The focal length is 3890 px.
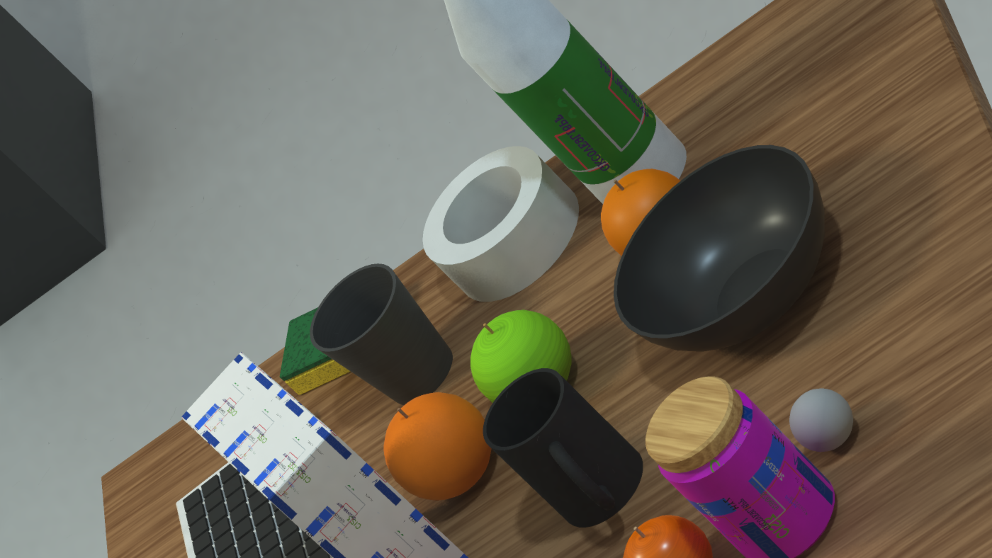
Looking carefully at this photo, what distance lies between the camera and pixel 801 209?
2796mm

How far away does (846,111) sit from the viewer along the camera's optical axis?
113.00 inches

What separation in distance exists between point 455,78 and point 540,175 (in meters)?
1.68

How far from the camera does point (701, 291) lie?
2.83 meters

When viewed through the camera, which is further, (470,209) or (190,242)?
(190,242)

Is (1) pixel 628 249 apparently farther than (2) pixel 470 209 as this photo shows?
No

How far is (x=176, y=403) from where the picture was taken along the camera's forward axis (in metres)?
4.58

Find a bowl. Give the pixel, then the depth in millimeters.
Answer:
(723, 251), 2838 millimeters

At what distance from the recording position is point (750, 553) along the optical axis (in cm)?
258.5

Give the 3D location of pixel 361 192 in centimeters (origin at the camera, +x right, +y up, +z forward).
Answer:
(-16.0, 10.2, 462.2)

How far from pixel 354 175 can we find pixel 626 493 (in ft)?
6.42

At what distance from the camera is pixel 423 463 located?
282.6cm

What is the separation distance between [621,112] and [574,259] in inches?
5.11

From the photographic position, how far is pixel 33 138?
4933mm

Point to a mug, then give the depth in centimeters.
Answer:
[562, 447], 268.8 centimeters

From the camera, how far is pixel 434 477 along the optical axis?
282.9 cm

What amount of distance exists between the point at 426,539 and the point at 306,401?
1.320 ft

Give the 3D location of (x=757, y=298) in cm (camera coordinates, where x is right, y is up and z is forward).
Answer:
(18.1, -1.3, 269.6)
